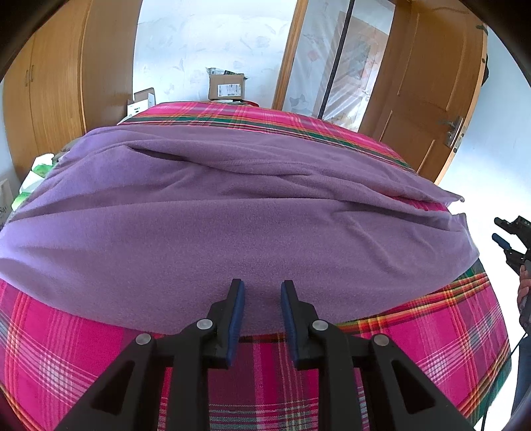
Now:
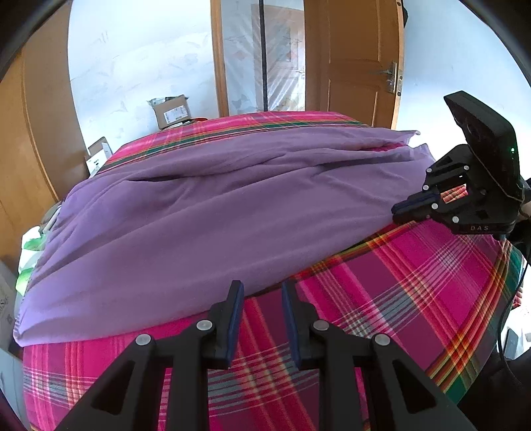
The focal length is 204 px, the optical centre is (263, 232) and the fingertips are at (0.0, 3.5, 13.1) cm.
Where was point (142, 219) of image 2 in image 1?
[129, 195]
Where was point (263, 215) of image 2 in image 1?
[254, 243]
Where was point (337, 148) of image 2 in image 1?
[374, 189]
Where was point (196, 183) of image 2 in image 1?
[198, 173]
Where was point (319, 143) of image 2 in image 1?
[357, 175]
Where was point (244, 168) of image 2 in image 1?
[258, 175]
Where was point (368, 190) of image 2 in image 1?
[390, 253]
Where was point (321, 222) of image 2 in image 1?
[318, 277]
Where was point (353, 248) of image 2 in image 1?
[342, 324]
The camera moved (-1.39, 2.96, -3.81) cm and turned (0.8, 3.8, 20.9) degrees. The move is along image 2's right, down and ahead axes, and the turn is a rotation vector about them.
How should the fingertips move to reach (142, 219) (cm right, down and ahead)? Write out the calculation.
Match in image 1: (129, 195)
Lens distortion: too large to triangulate
Depth ≈ 18.3 cm
Right of the camera ≈ -12.4 cm
Down from the camera ≈ -1.3 cm
Offset = (right, down, depth) - fingertips = (-12.4, -1.3, 18.3) - (0.0, 3.5, 13.1) = (-12.4, -4.8, 5.2) cm
Between the fingers? no
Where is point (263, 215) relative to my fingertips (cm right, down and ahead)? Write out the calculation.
Match in image 1: (254, 243)
Lens distortion: small
With the camera's turn undone = (254, 243) rotated by (-0.8, -3.8, -20.9) degrees = (246, 251)
Disparity in y = 251 - 215 = 36 px
Pixels from centre = 251 - 232 = 19 px
Depth = (focal length * move down - pixels from centre * move ahead) / disparity = (204 * 2.96 - 19 * (-3.81)) / 36 = (603.84 - (-72.39)) / 36 = 676.23 / 36 = 18.8 cm
Right of the camera = (x - centre x) * depth / focal length = (263 - 263) * 18.8 / 204 = 0.0 cm
Down from the camera = (y - centre y) * depth / focal length = (215 - 232) * 18.8 / 204 = -1.6 cm
Offset = (right, down, depth) - fingertips = (0.0, -1.6, 18.8) - (0.0, 3.5, 13.1) = (0.0, -5.1, 5.7) cm
Between the fingers? no
